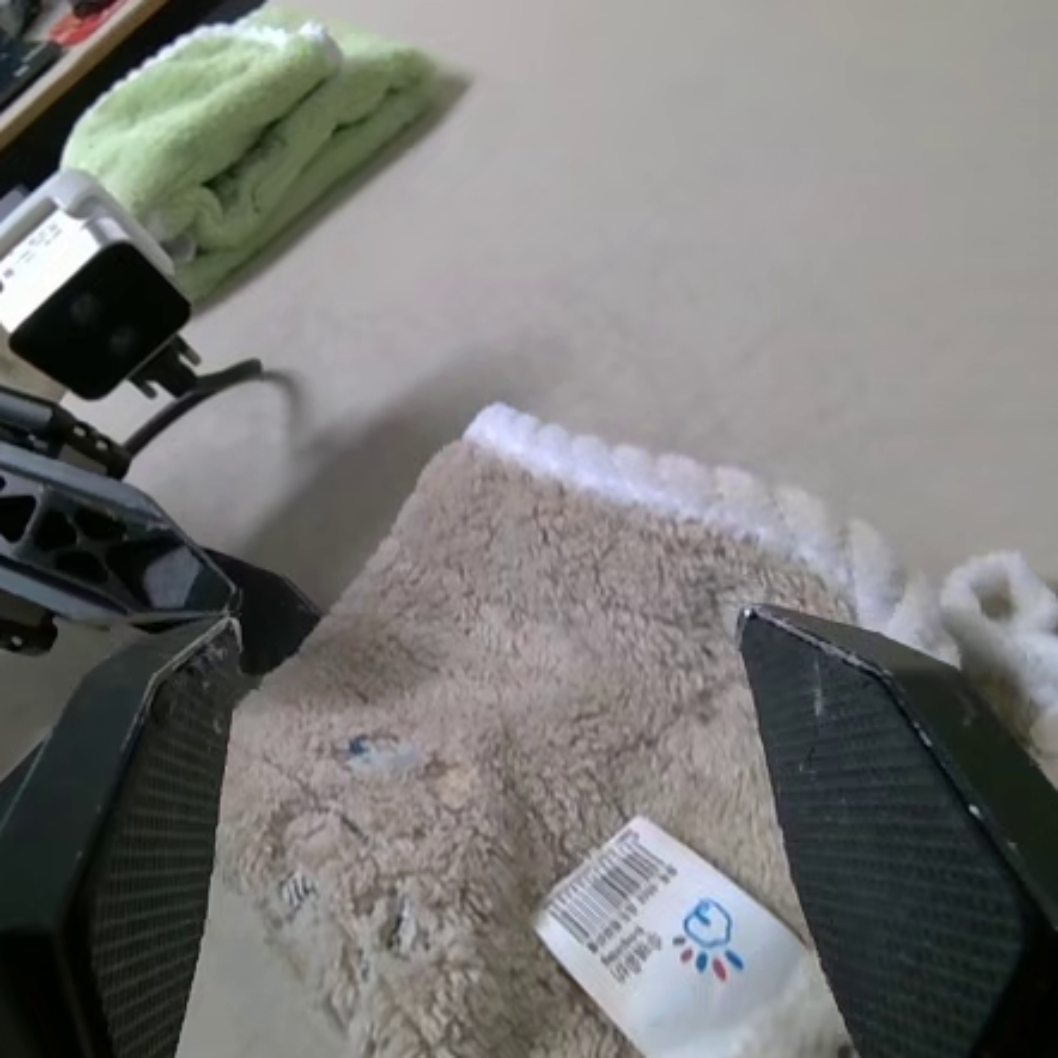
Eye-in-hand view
[request] Along whichever side is longest, how long is the small barcode label near (604, 896)? Round it.
[reply] roughly 2 centimeters
[request] Tell me how far into the scene the small barcode label near (604, 896) sits, measured from the camera. Round it.
[reply] roughly 15 centimeters
[request] How wide must the gripper open to fit around the small barcode label near (604, 896)? Round it.
[reply] roughly 1 centimeter
[request] What is the depth value of the fluffy towel near (254, 113)? Round it.
[reply] roughly 39 centimeters
